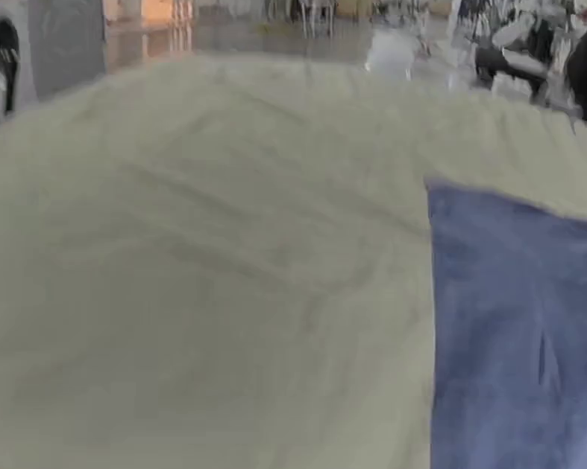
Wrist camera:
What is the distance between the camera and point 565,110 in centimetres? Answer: 327.7 centimeters
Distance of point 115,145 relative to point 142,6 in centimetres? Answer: 738.9 centimeters
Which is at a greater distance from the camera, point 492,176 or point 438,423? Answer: point 492,176
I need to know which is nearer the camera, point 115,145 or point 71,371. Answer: point 71,371
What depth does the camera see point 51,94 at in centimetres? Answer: 212.9 centimeters
